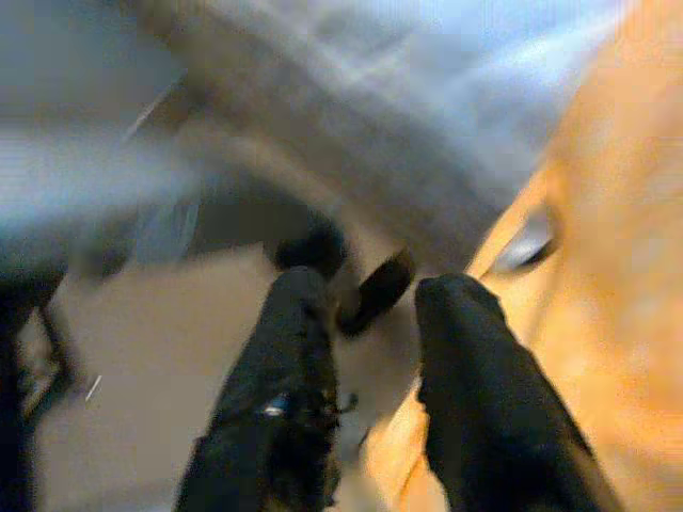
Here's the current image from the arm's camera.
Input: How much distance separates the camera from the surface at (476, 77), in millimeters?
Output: About 224 millimeters.
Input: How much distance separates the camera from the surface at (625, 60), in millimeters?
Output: About 165 millimeters.
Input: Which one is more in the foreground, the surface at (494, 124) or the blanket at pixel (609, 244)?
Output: The blanket at pixel (609, 244).
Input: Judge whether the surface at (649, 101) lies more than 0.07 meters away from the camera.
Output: Yes.
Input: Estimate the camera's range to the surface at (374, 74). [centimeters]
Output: About 28.4 centimeters.
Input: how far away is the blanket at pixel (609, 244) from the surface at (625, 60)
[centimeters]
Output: About 7.2 centimeters.
